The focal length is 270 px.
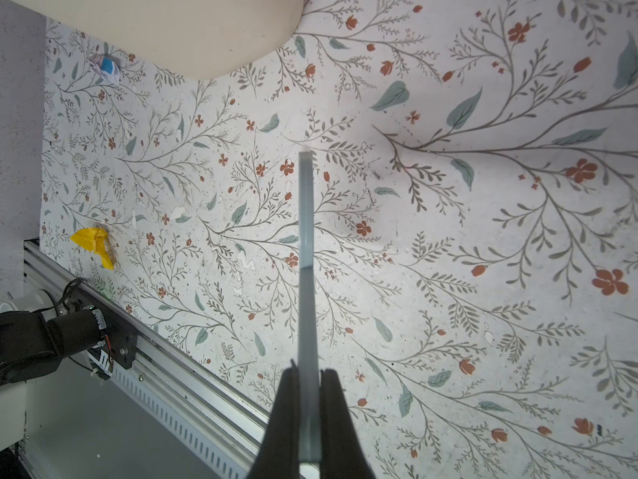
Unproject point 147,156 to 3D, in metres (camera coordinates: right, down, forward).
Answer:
(-0.254, -0.115, 0.386)

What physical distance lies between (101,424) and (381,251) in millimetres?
630

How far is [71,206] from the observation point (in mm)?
487

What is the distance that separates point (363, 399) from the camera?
0.282m

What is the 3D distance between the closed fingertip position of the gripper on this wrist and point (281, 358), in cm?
24.3

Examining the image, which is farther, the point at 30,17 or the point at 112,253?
the point at 30,17

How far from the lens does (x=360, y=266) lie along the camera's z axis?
0.269 m

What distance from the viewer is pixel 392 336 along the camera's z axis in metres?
0.263

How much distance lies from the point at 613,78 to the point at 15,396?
3.710 ft

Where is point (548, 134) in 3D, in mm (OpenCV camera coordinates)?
(169, -73, 201)

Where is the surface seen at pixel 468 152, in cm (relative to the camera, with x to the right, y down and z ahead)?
(12.2, -6.7, 22.3)

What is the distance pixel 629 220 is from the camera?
18.9cm

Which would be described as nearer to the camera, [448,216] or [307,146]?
[448,216]

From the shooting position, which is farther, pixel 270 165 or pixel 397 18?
pixel 270 165

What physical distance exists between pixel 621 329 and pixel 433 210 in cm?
14.6

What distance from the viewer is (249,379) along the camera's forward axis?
34.3cm

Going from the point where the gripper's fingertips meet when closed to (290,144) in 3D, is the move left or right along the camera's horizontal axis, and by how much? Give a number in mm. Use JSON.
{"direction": "left", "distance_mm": 28}

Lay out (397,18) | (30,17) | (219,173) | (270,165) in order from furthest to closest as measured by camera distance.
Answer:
1. (30,17)
2. (219,173)
3. (270,165)
4. (397,18)

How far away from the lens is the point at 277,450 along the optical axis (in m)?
0.063

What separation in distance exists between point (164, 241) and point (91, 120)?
0.824 feet

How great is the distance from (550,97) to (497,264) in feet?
0.397

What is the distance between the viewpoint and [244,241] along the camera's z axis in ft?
1.071

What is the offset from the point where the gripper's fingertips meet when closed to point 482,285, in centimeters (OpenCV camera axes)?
(14.0, -1.3, 13.2)

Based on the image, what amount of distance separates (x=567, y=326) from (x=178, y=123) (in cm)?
45.4

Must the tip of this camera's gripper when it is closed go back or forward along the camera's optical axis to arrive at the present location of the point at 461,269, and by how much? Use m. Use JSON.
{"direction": "forward", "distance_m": 0.137}

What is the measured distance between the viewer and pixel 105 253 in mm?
435

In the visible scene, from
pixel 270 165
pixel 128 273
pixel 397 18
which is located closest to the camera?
pixel 397 18
